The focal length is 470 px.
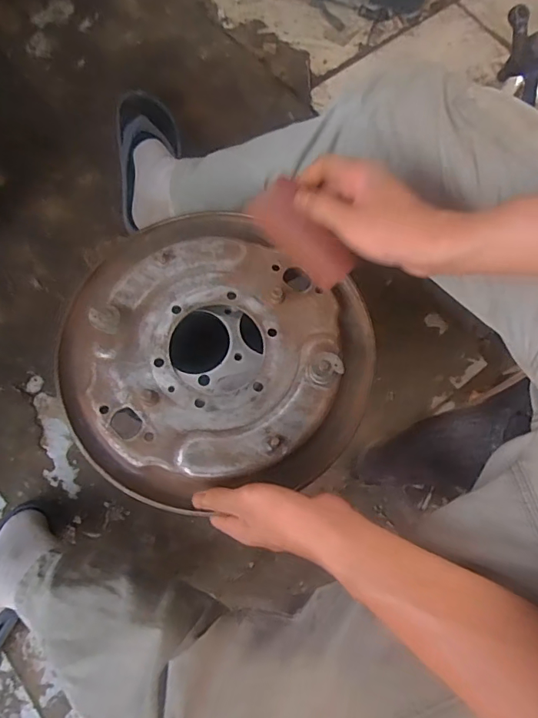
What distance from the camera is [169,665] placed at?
35.4 cm

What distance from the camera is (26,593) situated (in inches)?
19.74

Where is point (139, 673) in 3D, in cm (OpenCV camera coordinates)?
(-10.3, 25.1, 37.4)

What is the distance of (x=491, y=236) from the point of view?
33.2 centimetres

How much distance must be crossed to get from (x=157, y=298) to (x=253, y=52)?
2.220 feet

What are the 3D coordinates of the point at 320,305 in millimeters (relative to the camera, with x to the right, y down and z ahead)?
(51, -54, 472)

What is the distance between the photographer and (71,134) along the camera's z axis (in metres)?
0.833

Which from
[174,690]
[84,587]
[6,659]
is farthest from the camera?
[6,659]

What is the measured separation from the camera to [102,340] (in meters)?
0.452

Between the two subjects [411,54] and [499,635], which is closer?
[499,635]

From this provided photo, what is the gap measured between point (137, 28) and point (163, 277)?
2.247 feet

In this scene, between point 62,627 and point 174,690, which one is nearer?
point 174,690

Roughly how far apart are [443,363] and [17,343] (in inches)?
26.17

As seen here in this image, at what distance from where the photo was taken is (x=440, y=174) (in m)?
0.440

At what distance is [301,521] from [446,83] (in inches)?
16.71

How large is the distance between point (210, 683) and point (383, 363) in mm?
508

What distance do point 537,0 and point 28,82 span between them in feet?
3.415

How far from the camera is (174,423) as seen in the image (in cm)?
43.4

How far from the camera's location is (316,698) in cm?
29.9

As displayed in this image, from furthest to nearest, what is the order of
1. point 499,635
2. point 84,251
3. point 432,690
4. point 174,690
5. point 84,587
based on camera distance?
point 84,251, point 84,587, point 174,690, point 432,690, point 499,635

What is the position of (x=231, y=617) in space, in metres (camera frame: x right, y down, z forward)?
(-0.030, 0.210, 0.381)

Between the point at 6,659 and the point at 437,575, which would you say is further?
the point at 6,659

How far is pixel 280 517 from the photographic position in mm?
350
